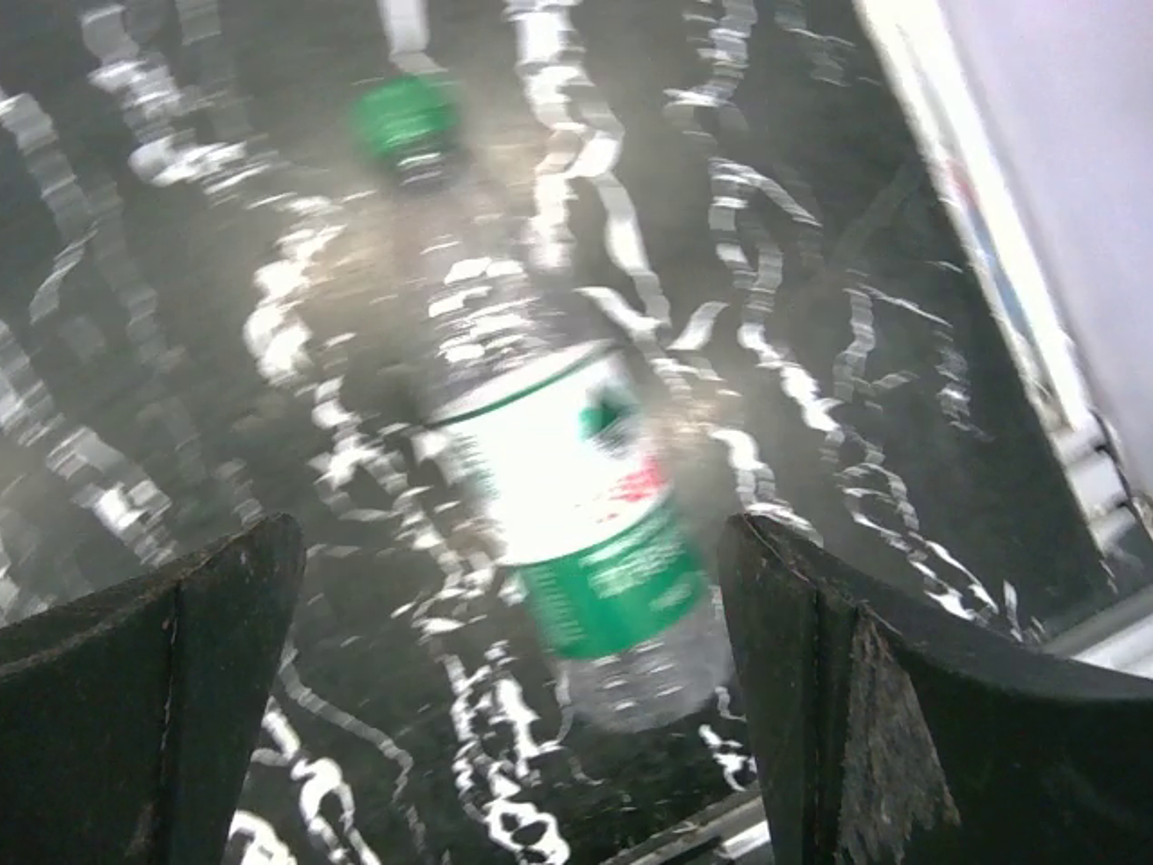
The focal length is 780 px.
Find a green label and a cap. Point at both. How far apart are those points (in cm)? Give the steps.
Green label: pixel (609, 593), depth ≈ 24.9 cm
Cap: pixel (404, 112), depth ≈ 23.9 cm
Gap across the image ≈ 16.2 cm
Depth gap = 24.9 - 23.9 = 1.0 cm
Straight-line distance = sqrt(gap across the image^2 + depth gap^2) = sqrt(16.2^2 + 1.0^2) = 16.2 cm
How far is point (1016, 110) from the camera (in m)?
0.29
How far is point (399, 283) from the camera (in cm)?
28.8
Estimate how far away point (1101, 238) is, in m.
0.29
